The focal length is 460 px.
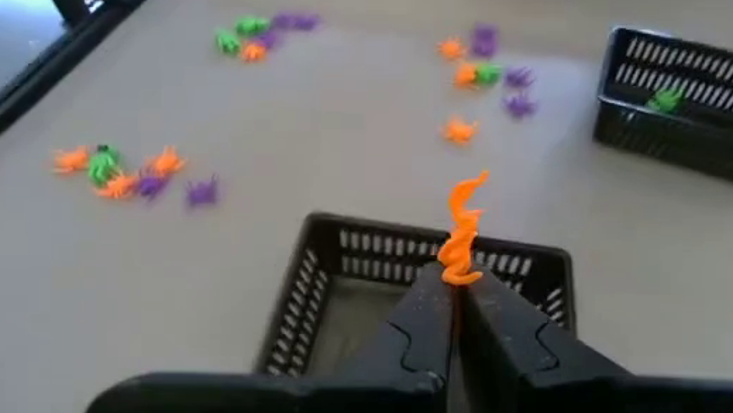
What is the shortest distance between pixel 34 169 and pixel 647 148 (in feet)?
1.595

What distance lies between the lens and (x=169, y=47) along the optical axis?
0.458 m

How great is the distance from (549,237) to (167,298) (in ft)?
0.856

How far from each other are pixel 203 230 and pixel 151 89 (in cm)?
17.2

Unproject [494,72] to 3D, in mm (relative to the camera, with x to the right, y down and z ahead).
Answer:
(120, -125, 420)

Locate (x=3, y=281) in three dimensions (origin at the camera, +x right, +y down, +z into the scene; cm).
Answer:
(-23.8, 4.9, 31.1)

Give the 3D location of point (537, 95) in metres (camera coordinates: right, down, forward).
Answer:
(0.156, -0.101, 0.406)

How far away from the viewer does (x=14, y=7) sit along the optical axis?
1.659 ft

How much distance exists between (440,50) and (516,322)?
417mm

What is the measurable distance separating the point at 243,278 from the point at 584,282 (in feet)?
0.743

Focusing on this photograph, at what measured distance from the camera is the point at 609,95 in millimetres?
399

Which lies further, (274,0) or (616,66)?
(274,0)

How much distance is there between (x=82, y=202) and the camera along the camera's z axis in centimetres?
34.7

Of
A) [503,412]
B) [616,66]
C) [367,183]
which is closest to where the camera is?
[503,412]

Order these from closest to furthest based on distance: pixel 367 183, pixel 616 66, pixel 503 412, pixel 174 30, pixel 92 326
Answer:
pixel 503 412 < pixel 92 326 < pixel 367 183 < pixel 616 66 < pixel 174 30

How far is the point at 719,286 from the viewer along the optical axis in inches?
11.37

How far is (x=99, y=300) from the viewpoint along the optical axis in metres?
0.300

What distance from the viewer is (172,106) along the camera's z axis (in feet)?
1.332

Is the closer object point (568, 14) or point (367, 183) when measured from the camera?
point (367, 183)

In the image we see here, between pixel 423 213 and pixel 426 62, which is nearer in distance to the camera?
pixel 423 213

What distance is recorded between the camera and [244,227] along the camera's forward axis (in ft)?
1.081

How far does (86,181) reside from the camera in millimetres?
358

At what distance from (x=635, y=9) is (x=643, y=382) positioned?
22.50 inches
